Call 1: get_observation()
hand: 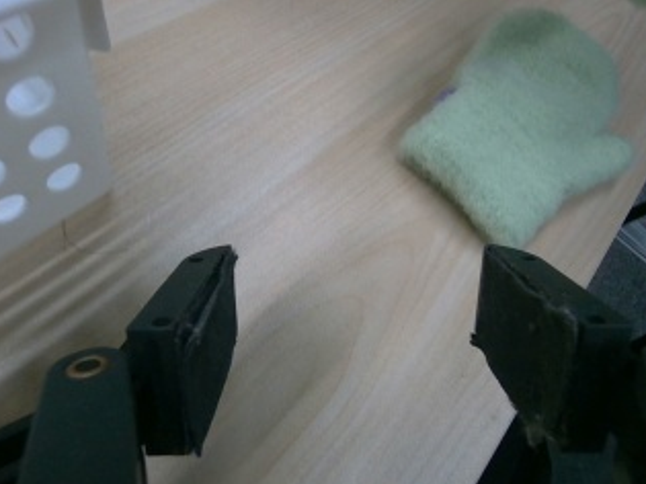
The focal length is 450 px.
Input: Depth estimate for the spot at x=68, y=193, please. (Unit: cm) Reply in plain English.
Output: The depth of the spot at x=68, y=193 is 12cm.
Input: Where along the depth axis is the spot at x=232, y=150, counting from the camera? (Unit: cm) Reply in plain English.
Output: Looking through the camera, the spot at x=232, y=150 is about 16cm away.
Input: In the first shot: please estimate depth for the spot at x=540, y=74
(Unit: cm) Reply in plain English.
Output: The distance between the lens and the spot at x=540, y=74 is 18cm.
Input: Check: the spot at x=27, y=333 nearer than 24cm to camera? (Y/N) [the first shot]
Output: Y
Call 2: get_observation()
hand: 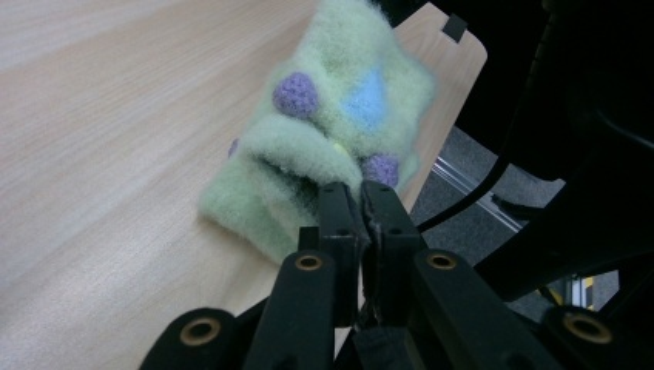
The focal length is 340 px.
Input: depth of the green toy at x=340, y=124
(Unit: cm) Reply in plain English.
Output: By my estimate, the green toy at x=340, y=124 is 14cm from the camera.
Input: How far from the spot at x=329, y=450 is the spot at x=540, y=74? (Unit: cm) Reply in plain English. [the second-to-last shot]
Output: The 3D distance between the spot at x=540, y=74 and the spot at x=329, y=450 comes to 17cm.
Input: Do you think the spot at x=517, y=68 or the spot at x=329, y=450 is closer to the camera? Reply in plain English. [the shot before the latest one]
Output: Between the spot at x=517, y=68 and the spot at x=329, y=450, the one that comes first in depth is the spot at x=329, y=450.
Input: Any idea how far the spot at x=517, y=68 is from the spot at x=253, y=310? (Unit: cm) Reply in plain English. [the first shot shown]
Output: From the spot at x=517, y=68 to the spot at x=253, y=310 it is 14cm.
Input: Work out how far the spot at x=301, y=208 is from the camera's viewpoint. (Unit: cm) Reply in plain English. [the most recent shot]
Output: The camera's distance to the spot at x=301, y=208 comes out to 12cm.
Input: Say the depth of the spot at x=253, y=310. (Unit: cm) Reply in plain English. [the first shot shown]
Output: The picture puts the spot at x=253, y=310 at a depth of 14cm.
